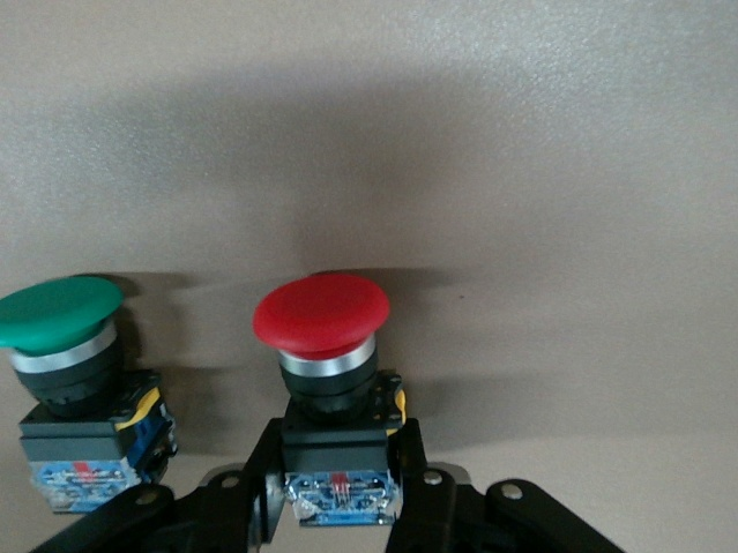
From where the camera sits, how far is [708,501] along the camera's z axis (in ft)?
0.554

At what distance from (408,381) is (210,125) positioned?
0.106 meters

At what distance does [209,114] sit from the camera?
13.2 centimetres

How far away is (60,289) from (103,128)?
2.16 inches

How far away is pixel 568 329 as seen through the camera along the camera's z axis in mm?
147

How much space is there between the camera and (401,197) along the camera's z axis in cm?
13.6

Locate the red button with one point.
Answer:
[323, 335]

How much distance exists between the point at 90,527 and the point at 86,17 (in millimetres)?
132

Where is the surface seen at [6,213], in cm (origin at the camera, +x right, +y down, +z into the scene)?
(-12.1, -2.1, 14.9)

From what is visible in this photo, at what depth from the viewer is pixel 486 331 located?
15.0cm

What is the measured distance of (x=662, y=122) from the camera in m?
0.122

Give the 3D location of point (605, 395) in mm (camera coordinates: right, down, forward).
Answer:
(83, 42, 156)

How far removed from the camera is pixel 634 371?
0.496 ft

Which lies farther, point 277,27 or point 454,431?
point 454,431

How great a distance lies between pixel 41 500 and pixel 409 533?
7.78 inches

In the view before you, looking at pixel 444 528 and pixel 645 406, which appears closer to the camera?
pixel 444 528

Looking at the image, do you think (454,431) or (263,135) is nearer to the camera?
(263,135)

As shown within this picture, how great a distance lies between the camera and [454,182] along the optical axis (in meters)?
0.133
